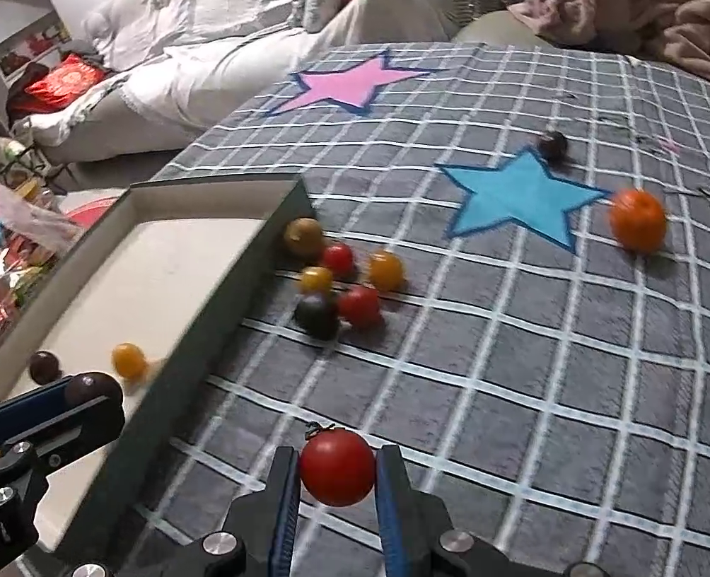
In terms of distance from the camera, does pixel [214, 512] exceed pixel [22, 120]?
No

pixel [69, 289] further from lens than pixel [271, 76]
No

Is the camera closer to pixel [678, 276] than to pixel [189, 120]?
Yes

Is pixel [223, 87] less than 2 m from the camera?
Yes

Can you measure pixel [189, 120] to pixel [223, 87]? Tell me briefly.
Best guess: 0.249 m.

